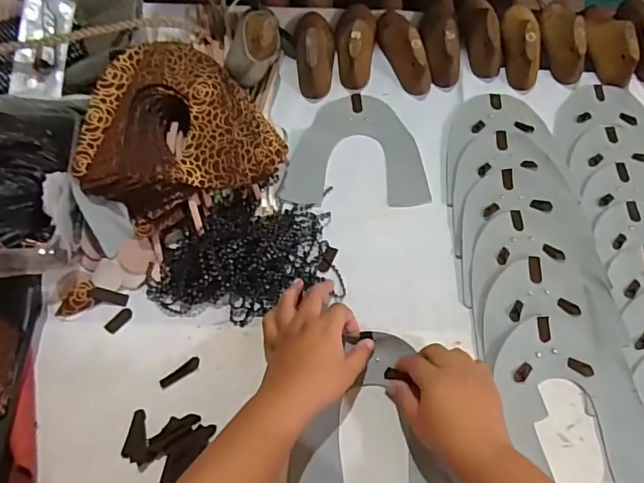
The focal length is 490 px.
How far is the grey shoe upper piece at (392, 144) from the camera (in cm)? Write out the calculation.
Edges: (279, 192), (430, 192)
Physical span ≈ 18.1 cm
Apparent span = 430 - 279 = 151 px
Depth = focal length · physical span / apparent span = 490 · 18.1 / 151 = 58.7 cm
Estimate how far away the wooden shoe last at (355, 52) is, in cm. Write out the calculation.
Edges: (355, 4), (355, 90)
Physical span ≈ 11.1 cm
Apparent span = 90 - 4 = 86 px
Depth = focal length · physical span / apparent span = 490 · 11.1 / 86 = 63.2 cm
